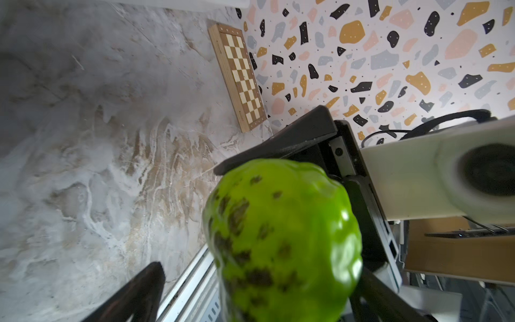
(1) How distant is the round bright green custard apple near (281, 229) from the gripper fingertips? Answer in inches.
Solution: 1.9 in.
